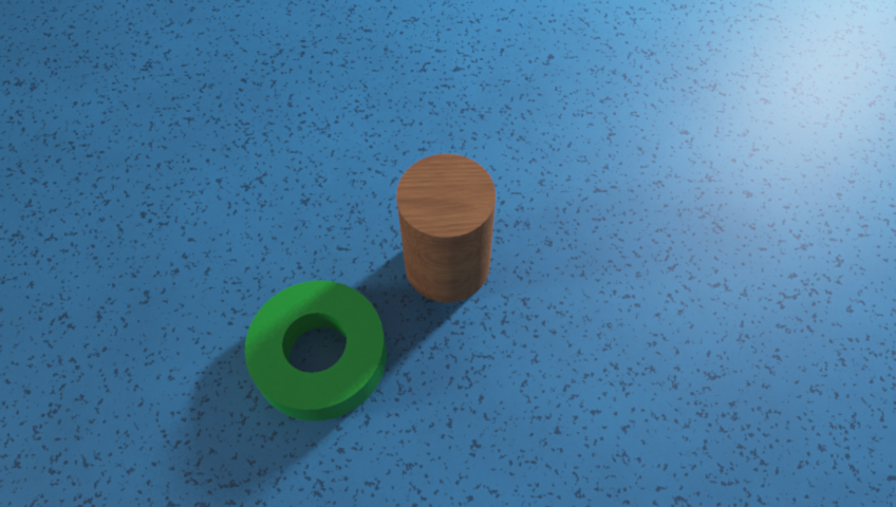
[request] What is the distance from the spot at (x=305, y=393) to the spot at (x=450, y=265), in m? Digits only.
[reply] 0.09
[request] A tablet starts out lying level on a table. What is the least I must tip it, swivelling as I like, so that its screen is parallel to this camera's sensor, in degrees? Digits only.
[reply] 29
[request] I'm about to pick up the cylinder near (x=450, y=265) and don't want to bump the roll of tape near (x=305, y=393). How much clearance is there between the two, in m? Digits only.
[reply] 0.03
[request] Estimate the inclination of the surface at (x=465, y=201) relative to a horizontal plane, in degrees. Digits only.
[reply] 0
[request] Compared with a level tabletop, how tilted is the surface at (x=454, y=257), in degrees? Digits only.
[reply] 90
